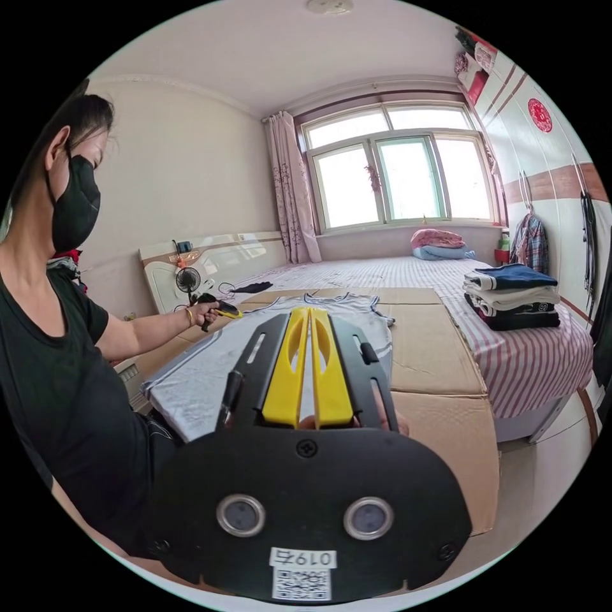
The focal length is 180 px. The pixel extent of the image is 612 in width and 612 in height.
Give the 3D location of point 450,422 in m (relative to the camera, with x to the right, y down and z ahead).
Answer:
(0.225, 0.175, 0.196)

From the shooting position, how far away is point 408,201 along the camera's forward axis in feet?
6.731

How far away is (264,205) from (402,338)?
8.540ft

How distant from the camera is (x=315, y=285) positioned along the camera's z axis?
4.327ft

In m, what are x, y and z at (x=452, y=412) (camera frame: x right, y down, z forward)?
(0.239, 0.166, 0.208)

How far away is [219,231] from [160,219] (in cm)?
66.1

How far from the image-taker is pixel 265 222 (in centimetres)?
233.6

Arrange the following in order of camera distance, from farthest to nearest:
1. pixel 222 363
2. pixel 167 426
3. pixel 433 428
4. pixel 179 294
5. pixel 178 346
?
pixel 179 294
pixel 178 346
pixel 222 363
pixel 167 426
pixel 433 428

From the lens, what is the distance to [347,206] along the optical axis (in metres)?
2.452

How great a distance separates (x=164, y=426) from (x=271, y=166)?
3319 mm

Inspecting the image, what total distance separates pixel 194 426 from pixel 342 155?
3.313 metres

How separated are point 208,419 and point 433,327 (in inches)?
24.45

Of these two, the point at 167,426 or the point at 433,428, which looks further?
the point at 167,426

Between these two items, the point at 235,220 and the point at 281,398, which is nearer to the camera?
the point at 281,398

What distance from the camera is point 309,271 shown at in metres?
1.906

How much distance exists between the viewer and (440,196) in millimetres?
1775

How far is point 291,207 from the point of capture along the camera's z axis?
238.0 cm

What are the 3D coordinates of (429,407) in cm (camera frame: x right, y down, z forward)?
(20.6, 16.1, 23.7)

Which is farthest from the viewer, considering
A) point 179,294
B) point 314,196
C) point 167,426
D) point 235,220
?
point 314,196

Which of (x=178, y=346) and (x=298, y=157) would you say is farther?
(x=298, y=157)

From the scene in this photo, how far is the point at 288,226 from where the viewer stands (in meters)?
2.500

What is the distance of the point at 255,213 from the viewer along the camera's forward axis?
214.9 cm

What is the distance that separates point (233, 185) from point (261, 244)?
2.788 feet
